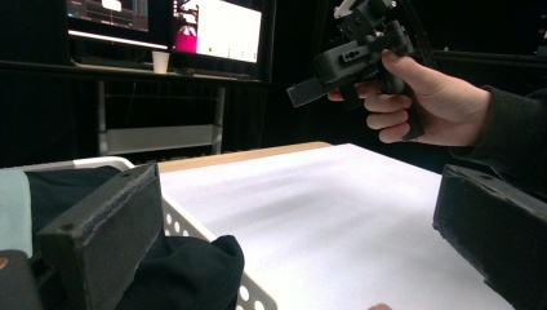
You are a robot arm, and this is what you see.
(1) how far away is the cup at <160, 61> from the camera in this shot
(Unit: mm) Number only.
Solution: 1334
(2) What depth does the camera see the spot at pixel <448, 100> at (mm)? Number only.
Solution: 267
(3) The spot at pixel <385, 207>: less than 800 millimetres from camera? Return a boolean.
Solution: True
